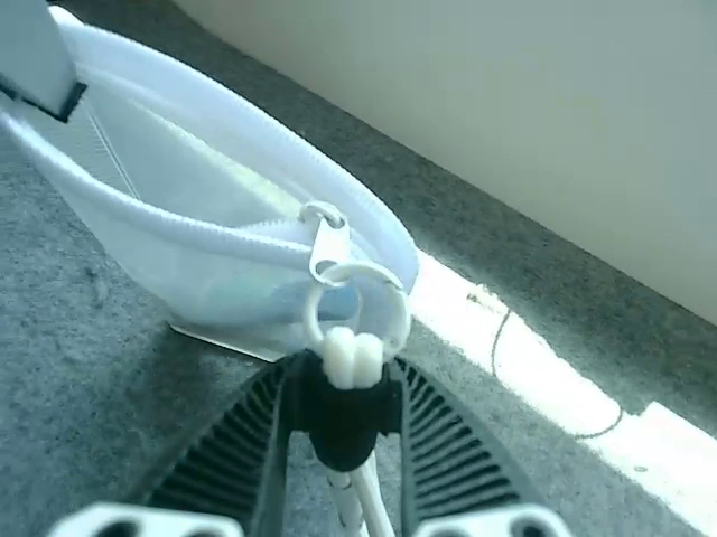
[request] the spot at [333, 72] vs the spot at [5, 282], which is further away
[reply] spot at [333, 72]
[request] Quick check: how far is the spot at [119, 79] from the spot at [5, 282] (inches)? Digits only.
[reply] 8.8
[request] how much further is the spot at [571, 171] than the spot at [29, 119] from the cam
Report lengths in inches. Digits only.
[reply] 11.2
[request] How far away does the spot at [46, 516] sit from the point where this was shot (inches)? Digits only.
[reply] 9.0
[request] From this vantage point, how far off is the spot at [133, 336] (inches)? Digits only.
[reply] 11.9
